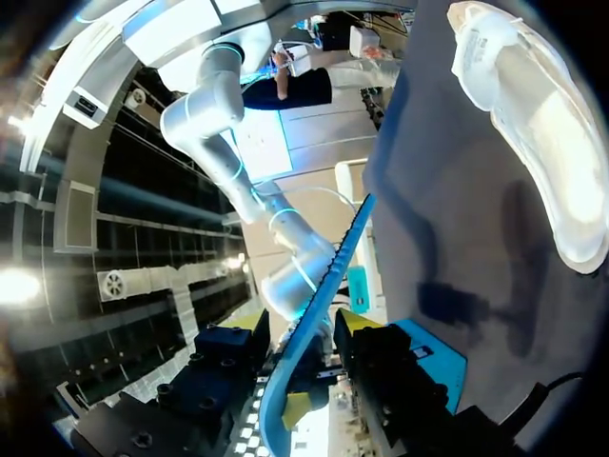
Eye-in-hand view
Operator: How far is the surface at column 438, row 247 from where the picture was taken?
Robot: 38.2 centimetres
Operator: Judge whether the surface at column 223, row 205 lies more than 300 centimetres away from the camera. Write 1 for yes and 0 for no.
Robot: 1
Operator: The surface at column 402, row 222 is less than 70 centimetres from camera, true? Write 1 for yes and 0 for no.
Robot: 1
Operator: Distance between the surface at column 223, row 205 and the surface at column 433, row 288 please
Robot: 657.5 centimetres
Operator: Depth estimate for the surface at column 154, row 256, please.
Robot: 357.8 centimetres
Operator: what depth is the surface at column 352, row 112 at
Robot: 216.4 centimetres
